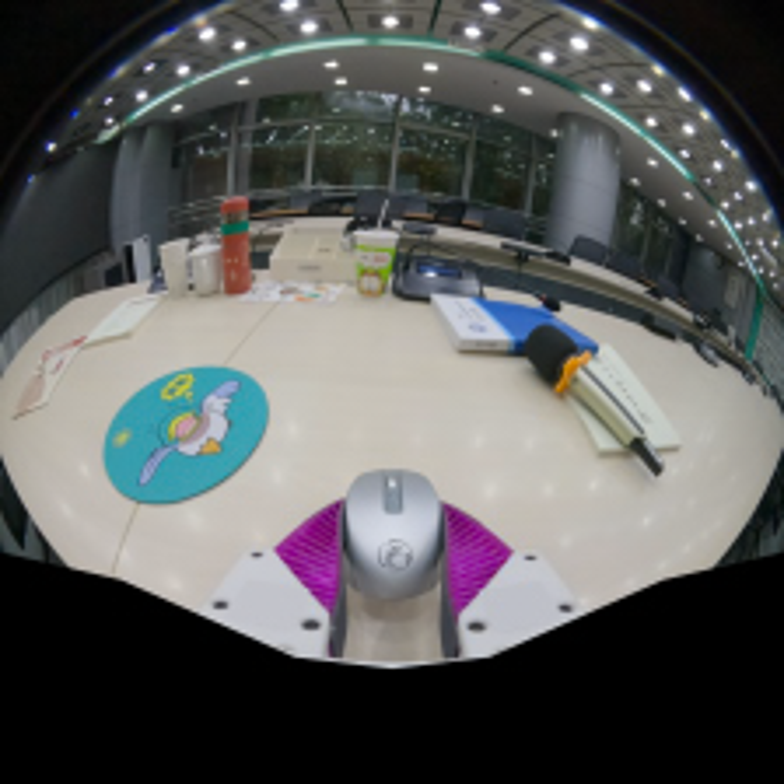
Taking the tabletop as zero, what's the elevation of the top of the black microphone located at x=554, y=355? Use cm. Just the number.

6.8

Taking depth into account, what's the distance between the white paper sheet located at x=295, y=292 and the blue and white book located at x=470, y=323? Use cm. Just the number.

37.8

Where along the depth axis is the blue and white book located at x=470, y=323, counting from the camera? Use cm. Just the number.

49.2

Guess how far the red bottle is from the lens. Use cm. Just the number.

54.2

